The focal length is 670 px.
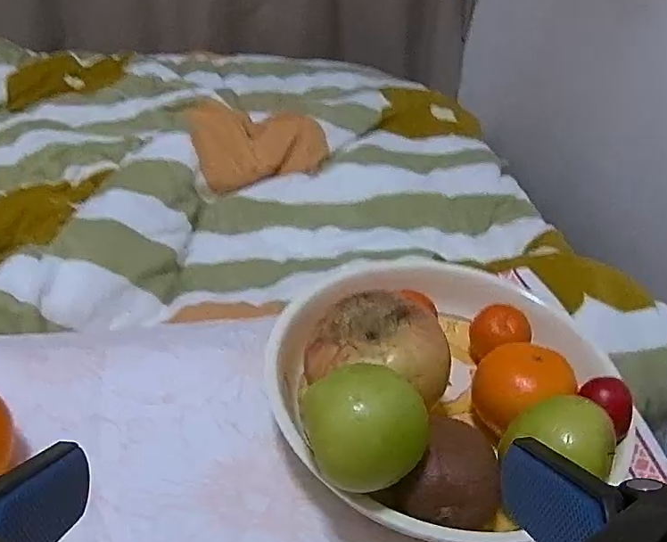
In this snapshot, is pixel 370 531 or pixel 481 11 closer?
pixel 370 531

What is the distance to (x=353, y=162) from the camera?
96.2cm

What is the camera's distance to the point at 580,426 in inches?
10.79

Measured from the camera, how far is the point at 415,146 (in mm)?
1033

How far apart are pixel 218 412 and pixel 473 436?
0.435 ft

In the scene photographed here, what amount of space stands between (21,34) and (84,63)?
0.224 m

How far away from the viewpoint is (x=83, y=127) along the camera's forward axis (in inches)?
37.42

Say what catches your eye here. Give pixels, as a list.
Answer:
- bowl (287, 390)

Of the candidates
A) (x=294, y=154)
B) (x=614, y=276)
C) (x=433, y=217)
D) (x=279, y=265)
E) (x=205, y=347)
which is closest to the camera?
(x=205, y=347)

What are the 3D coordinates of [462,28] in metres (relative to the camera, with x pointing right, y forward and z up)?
(0.285, 1.375, 0.531)

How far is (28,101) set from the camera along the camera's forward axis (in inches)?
40.17

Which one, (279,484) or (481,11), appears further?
(481,11)

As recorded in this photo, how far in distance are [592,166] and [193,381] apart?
0.880 m

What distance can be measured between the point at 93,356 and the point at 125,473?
8.5 centimetres

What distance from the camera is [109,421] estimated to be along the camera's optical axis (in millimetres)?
322

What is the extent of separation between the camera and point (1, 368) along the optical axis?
0.336 metres

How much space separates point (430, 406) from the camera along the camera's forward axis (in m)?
0.310

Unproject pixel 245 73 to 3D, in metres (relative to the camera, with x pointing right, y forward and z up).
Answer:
(-0.162, 1.213, 0.373)
